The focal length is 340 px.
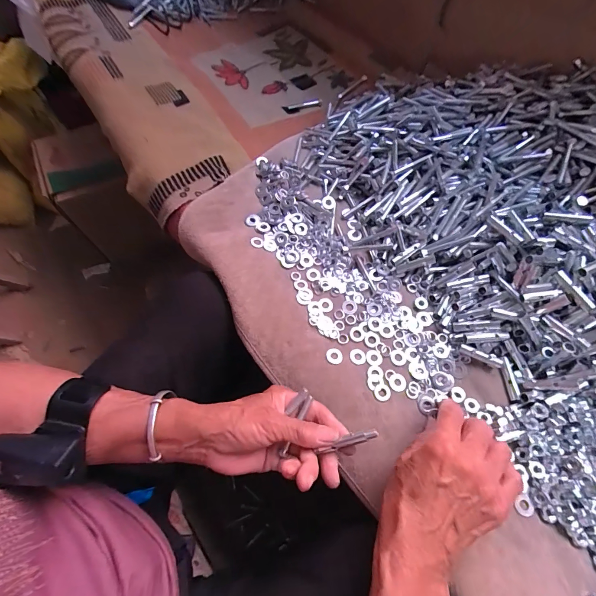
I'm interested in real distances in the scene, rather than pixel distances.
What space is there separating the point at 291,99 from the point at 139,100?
0.770 feet

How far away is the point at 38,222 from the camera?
0.967 metres

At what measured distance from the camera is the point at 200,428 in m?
0.282

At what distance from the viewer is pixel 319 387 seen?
33.7 centimetres

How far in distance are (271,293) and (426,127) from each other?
28.6 cm

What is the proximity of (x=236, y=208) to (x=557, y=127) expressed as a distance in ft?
1.296

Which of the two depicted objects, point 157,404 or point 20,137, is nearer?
point 157,404

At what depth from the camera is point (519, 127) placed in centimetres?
41.2

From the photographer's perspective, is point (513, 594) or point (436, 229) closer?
point (513, 594)

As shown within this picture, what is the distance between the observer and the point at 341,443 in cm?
29.1

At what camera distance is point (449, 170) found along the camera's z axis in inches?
15.76

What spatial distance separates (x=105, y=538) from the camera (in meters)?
0.283

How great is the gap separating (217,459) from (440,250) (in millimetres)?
312

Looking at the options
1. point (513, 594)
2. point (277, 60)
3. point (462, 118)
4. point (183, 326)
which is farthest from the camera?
point (277, 60)

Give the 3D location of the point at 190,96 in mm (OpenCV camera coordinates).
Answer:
(-165, -308, 521)

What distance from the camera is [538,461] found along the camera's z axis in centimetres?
31.1

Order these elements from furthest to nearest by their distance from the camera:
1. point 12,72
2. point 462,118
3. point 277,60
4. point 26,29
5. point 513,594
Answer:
1. point 12,72
2. point 26,29
3. point 277,60
4. point 462,118
5. point 513,594

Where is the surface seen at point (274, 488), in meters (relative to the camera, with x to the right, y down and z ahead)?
(-0.048, 0.385, 0.689)

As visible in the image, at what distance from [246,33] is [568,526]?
0.797m

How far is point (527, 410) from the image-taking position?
326 millimetres

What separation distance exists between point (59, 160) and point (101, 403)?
68.1 cm

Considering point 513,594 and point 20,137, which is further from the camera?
point 20,137

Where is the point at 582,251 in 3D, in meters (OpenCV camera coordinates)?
(0.284, -0.047, 0.340)
